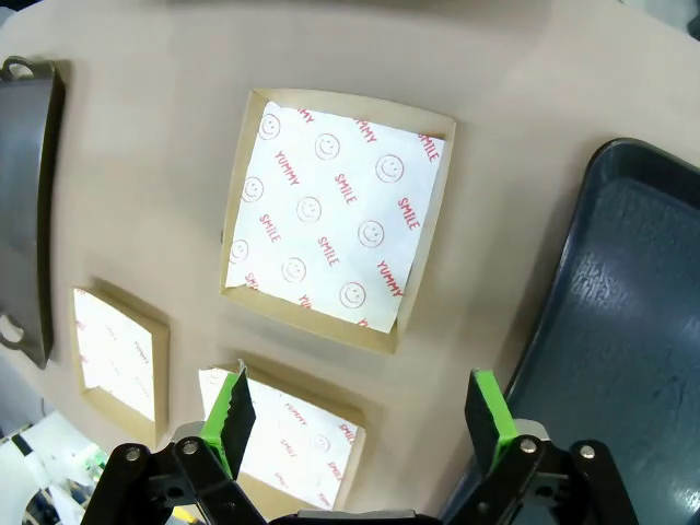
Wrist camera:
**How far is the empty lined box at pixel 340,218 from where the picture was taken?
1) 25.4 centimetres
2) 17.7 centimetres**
1

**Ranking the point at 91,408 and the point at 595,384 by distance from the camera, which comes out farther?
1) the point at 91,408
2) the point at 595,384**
1

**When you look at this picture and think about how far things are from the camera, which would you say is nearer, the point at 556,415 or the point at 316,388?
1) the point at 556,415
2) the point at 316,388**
1

